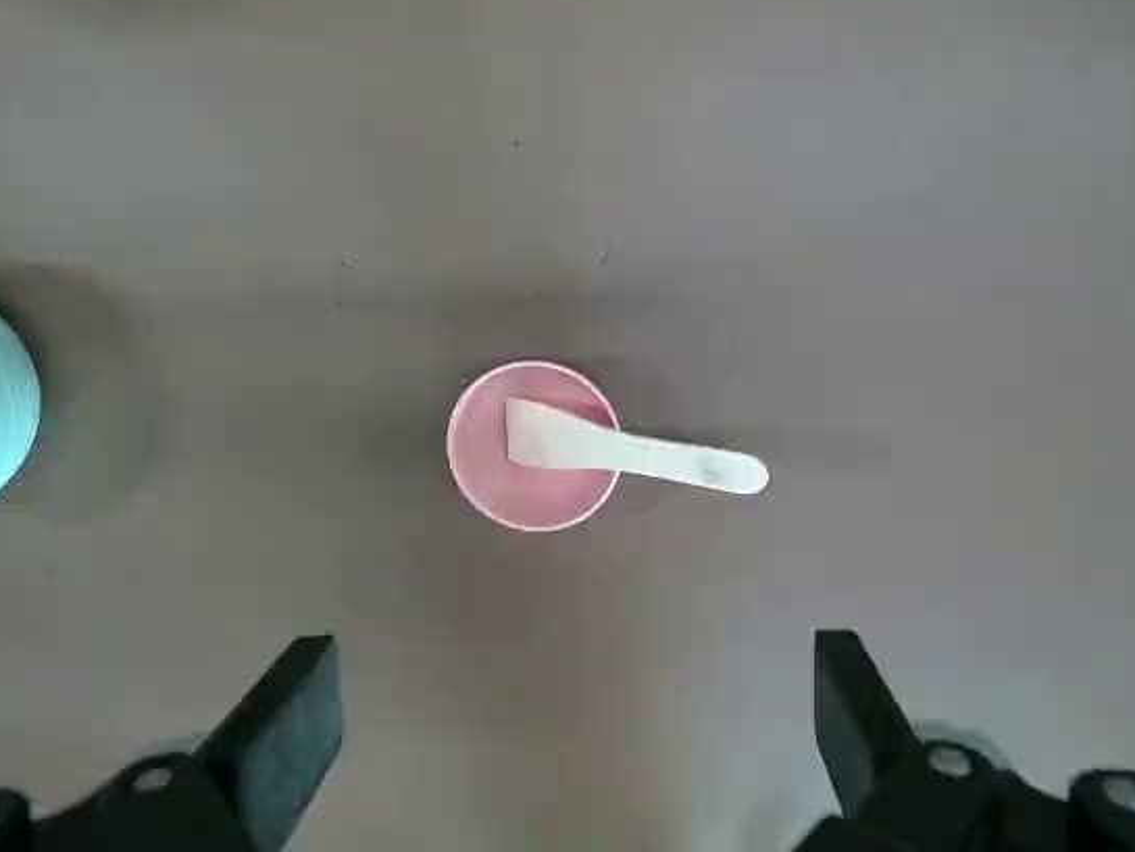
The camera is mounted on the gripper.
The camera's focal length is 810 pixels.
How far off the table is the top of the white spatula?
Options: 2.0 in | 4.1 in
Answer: 4.1 in
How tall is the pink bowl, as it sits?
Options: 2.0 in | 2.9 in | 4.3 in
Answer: 2.0 in
